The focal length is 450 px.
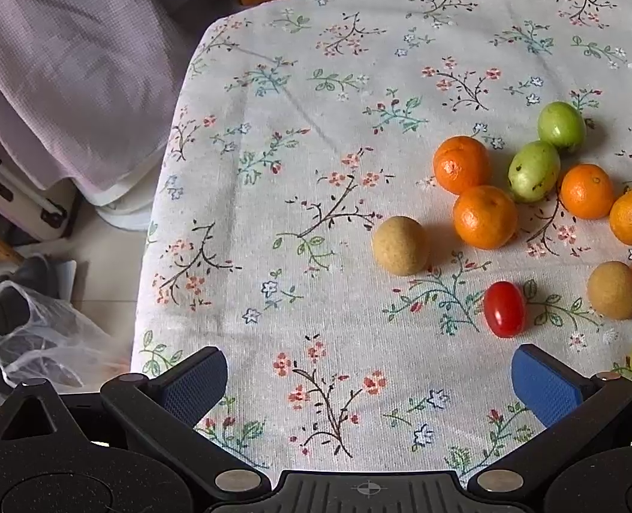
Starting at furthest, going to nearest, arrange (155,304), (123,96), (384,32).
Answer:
(123,96)
(384,32)
(155,304)

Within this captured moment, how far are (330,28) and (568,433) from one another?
349 mm

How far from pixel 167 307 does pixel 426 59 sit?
24.0 cm

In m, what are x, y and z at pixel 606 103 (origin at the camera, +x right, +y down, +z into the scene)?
(0.190, -0.102, 0.238)

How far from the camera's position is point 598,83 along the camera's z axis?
0.811ft

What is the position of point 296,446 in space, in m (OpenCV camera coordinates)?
(-0.011, 0.087, 0.193)

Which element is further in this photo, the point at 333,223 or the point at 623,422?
the point at 333,223

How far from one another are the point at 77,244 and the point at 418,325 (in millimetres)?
755

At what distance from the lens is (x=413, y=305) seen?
21.1 centimetres

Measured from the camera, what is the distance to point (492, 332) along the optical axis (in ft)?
0.643

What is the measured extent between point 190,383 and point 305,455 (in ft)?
0.315

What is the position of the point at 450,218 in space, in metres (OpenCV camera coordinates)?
(0.071, -0.020, 0.230)

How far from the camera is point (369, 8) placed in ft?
1.091

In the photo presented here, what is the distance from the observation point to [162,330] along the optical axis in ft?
0.768

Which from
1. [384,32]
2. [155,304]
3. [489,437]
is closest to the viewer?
[489,437]

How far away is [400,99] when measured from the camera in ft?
0.912

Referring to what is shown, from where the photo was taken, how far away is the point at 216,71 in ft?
1.105

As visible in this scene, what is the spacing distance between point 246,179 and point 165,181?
62 millimetres

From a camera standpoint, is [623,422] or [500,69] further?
[500,69]

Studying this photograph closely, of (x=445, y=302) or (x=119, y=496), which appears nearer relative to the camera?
(x=119, y=496)

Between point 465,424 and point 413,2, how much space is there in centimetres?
32.4

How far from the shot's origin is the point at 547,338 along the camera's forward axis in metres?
0.186

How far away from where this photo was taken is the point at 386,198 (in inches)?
9.65
